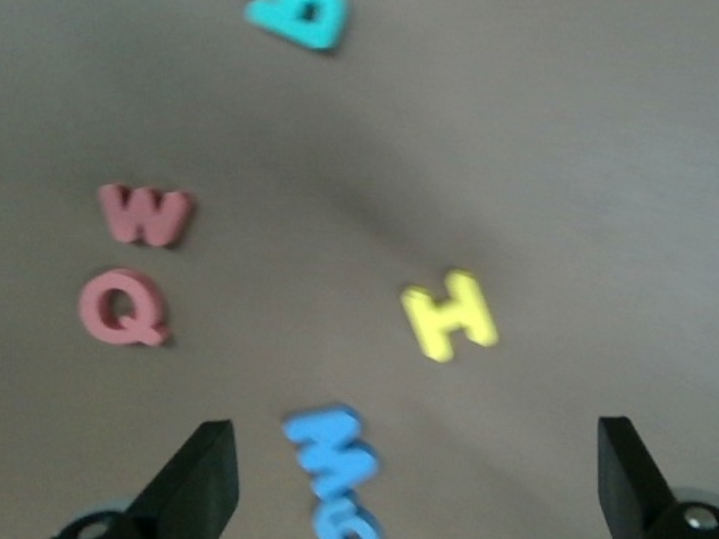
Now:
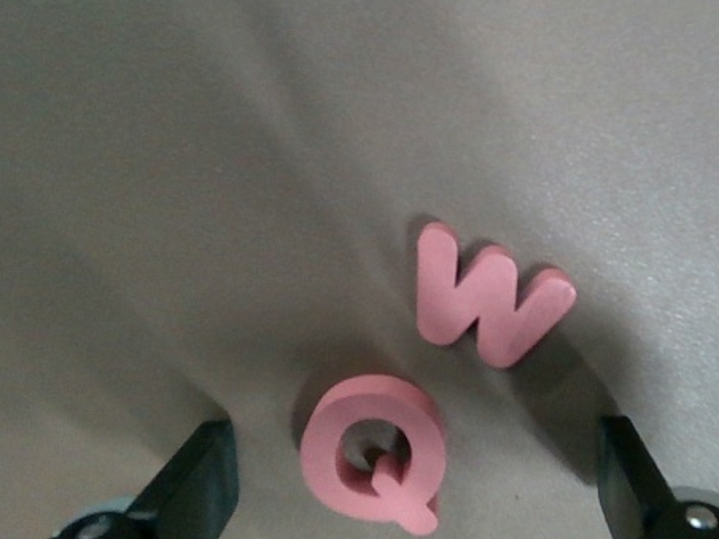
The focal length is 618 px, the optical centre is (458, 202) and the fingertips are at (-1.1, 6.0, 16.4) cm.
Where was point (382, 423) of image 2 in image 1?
[115, 290]
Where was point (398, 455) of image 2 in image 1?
[129, 305]
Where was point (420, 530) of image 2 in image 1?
[152, 342]
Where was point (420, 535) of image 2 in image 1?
[153, 345]
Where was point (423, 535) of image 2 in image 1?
[155, 344]
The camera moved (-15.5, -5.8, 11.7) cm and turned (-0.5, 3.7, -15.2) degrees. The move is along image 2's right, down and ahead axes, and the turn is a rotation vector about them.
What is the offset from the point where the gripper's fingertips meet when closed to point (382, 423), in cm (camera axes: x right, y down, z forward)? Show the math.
In image 1: (115, 290)
Lens distortion: small
Corrected for the turn = (115, 290) rotated by (0.5, -3.7, 15.2) degrees = (50, 186)
Shift in x = 50 - 382 = -332 px
Pixels from centre = 50 - 458 = -408 px
Depth = (focal length * move right - pixels from centre * move ahead) / shift = (618 * (-15.5) - (-408) * 11.7) / (-332) = (-9579 - (-4773.6)) / (-332) = -4805.4 / (-332) = 14.5 cm
Right of the camera = (x - centre x) * depth / focal length = (382 - 458) * 14.5 / 618 = -1.8 cm
Down from the camera = (y - centre y) * depth / focal length = (423 - 202) * 14.5 / 618 = 5.2 cm
Offset = (right, down, depth) - fingertips = (-1.8, 5.2, 14.5) - (-1.1, 6.0, 16.4) = (-0.7, -0.8, -1.9) cm
Between the fingers? yes
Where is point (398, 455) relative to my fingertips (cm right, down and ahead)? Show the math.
In image 1: (129, 305)
Lens distortion: small
Corrected for the turn = (129, 305) rotated by (0.5, -3.7, 15.2) degrees = (61, 205)
Shift in x = 61 - 398 = -337 px
Pixels from centre = 61 - 458 = -397 px
Depth = (focal length * move right - pixels from centre * move ahead) / shift = (618 * (-15.5) - (-397) * 11.7) / (-337) = (-9579 - (-4644.9)) / (-337) = -4934.1 / (-337) = 14.6 cm
Right of the camera = (x - centre x) * depth / focal length = (398 - 458) * 14.6 / 618 = -1.4 cm
Down from the camera = (y - centre y) * depth / focal length = (455 - 202) * 14.6 / 618 = 6.0 cm
Offset = (right, down, depth) - fingertips = (-1.4, 6.0, 14.6) - (-1.1, 6.0, 16.4) = (-0.3, 0.0, -1.8) cm
Between the fingers? yes
